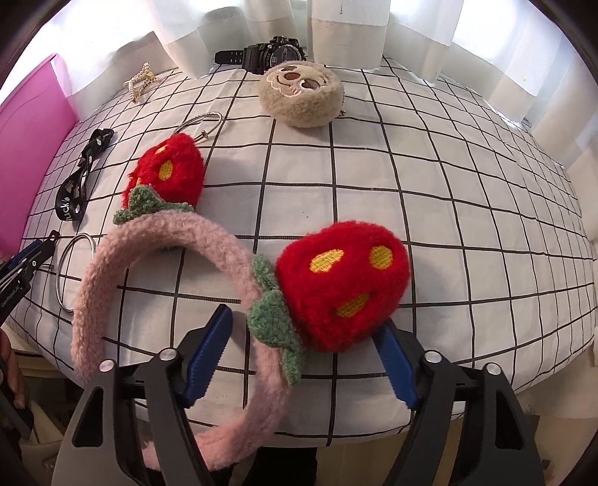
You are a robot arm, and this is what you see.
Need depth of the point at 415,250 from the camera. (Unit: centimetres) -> 13.4 cm
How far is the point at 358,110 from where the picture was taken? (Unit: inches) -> 7.1 in
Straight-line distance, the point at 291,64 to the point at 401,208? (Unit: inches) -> 6.1 in
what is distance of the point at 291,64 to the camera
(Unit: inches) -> 5.9 in
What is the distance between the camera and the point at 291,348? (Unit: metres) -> 0.089 m
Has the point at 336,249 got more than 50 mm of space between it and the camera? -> Yes
